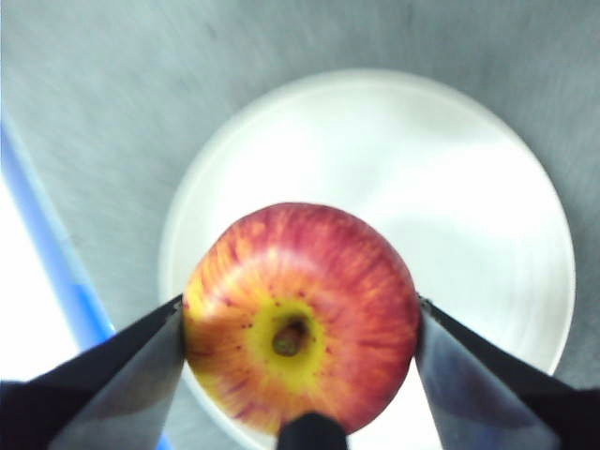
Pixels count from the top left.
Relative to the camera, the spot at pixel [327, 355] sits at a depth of 0.11 m.
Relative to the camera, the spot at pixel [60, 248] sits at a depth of 0.28 m.
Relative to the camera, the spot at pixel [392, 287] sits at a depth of 0.11 m.
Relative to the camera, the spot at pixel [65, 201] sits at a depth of 0.28 m.
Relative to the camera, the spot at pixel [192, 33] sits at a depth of 0.27 m.
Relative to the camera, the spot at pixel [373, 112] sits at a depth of 0.23 m.
